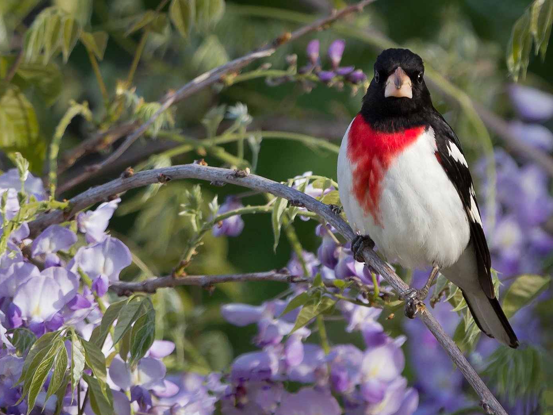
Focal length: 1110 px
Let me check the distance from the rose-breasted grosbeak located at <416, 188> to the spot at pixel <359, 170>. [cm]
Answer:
3.1 centimeters
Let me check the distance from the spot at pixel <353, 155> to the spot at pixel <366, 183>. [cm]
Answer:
1.7 centimeters
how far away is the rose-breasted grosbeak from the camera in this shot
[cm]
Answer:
58.3 centimeters
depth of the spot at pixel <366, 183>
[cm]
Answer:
59.0 centimeters
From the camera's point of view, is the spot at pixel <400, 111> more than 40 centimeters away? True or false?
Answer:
True
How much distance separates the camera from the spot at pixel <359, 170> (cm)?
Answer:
58.8 centimeters
